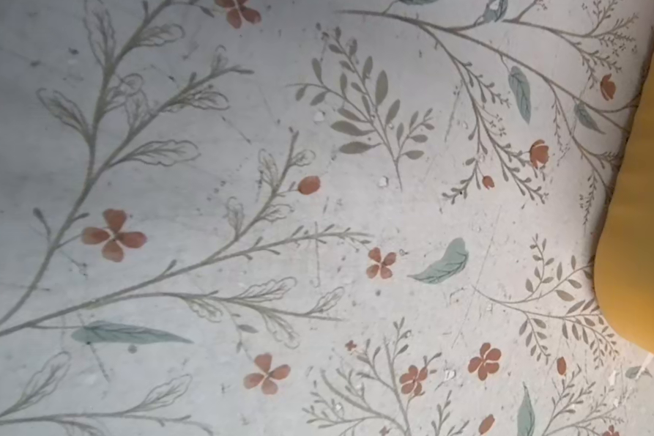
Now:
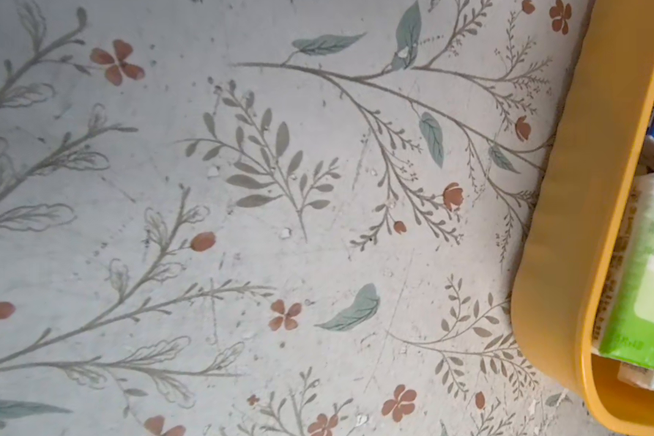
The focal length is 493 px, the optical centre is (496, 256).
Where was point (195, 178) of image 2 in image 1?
[303, 122]
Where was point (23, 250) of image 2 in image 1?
[154, 184]
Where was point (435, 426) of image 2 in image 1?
[518, 389]
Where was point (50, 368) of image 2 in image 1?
[175, 298]
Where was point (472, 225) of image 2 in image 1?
[556, 184]
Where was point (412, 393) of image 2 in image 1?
[497, 353]
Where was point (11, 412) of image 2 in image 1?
[141, 338]
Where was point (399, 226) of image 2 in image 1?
[487, 181]
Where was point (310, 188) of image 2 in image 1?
[406, 138]
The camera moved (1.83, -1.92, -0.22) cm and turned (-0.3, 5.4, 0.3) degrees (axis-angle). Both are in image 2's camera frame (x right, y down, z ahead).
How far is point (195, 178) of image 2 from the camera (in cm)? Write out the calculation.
Same point in image 1: (303, 122)
Lens distortion: small, but non-square pixels can throw off triangulation
Depth by eye: about 16.6 cm
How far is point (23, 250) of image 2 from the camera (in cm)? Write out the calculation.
Same point in image 1: (154, 184)
Lens distortion: small
Without the rotation = (154, 184) rotated by (0.3, -5.4, -0.3) degrees = (79, 178)
Disparity in y = 178 - 250 = -72 px
Pixels from centre = 178 - 256 = -78 px
Depth = (focal length * move down - pixels from centre * move ahead) / disparity = (493 * (-1.92) - (-78) * (-0.22)) / (-72) = (-946.56 - 17.16) / (-72) = -963.72 / (-72) = 13.4 cm
